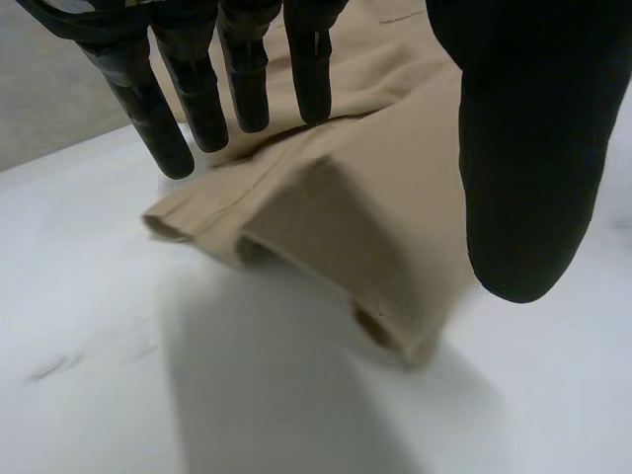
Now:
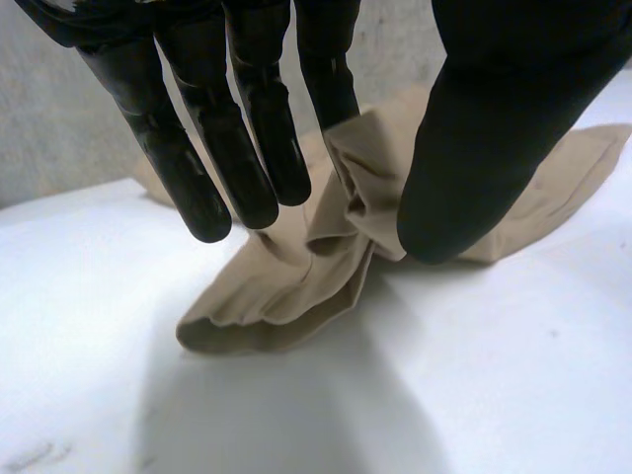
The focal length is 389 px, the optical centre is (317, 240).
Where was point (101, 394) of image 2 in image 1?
[95, 318]
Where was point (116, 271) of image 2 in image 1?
[82, 228]
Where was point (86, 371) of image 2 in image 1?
[77, 306]
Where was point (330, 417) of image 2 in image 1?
[285, 297]
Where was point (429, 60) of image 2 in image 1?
out of view
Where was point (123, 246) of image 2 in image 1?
[84, 206]
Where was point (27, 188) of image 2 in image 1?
out of view
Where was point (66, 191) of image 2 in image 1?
[7, 167]
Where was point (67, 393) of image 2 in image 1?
[66, 323]
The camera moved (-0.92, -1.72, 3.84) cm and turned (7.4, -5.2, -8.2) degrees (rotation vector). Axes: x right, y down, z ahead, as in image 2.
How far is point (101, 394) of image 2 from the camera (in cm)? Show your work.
In image 1: (95, 318)
Lens distortion: small
Corrected for the turn = (95, 318) rotated by (-7.4, 5.2, 8.2) degrees = (122, 337)
Parallax in y = 337 - 394 = -57 px
Pixels from centre = 337 - 240 = 97 px
Depth = (focal length * move down - pixels from centre * move ahead) / parallax = (389 * (-1.72) - 97 * 3.84) / (-57) = (-669.08 - 372.48) / (-57) = -1041.56 / (-57) = 18.3 cm
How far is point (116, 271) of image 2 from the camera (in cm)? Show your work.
In image 1: (82, 228)
Lens distortion: small
Corrected for the turn = (82, 228) rotated by (-7.4, 5.2, 8.2) degrees = (128, 248)
Parallax in y = 248 - 271 = -23 px
Pixels from centre = 248 - 240 = 8 px
Depth = (focal length * move down - pixels from centre * move ahead) / parallax = (389 * (-1.72) - 8 * 3.84) / (-23) = (-669.08 - 30.72) / (-23) = -699.8 / (-23) = 30.4 cm
